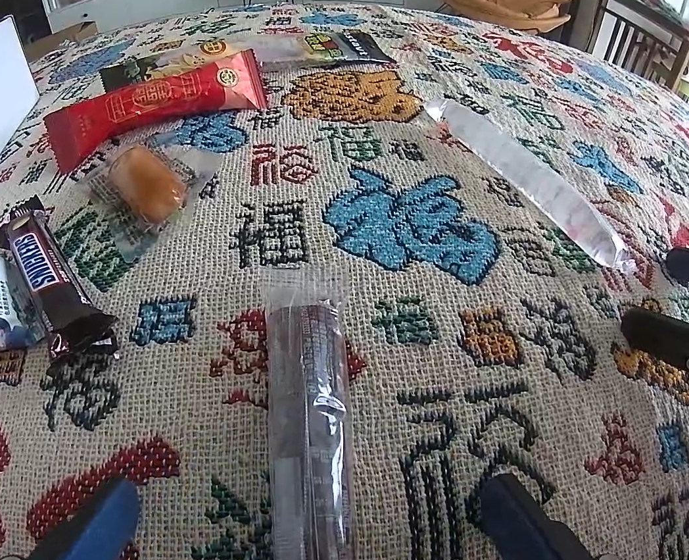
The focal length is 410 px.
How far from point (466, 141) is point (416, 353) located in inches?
5.86

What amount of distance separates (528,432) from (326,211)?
0.118 m

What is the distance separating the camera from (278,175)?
189mm

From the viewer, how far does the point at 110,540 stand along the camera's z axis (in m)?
0.070

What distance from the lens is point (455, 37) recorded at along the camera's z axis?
1.282 feet

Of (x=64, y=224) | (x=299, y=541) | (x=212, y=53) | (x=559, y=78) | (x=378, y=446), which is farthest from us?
(x=559, y=78)

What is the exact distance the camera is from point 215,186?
7.16 inches

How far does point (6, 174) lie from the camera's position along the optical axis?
20.2 centimetres

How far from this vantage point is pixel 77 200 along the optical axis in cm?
17.7

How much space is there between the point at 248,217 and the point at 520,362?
0.399 ft

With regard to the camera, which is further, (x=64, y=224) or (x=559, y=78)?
(x=559, y=78)

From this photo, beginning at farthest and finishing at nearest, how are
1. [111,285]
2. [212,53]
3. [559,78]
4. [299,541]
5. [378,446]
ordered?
[559,78], [212,53], [111,285], [378,446], [299,541]

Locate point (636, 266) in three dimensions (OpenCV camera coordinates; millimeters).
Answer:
(145, -15, 164)

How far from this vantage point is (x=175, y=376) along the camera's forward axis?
0.120 metres

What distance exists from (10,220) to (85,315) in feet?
0.287

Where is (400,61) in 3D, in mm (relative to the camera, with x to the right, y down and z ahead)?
(50, -189, 309)

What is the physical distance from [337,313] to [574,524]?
107 millimetres

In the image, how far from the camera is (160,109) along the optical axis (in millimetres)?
205

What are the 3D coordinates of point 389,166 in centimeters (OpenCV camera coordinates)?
(2.3, -5.7, 19.9)

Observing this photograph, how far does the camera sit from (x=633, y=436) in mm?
115

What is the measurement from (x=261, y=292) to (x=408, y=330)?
5.3 centimetres

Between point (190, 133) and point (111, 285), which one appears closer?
point (111, 285)
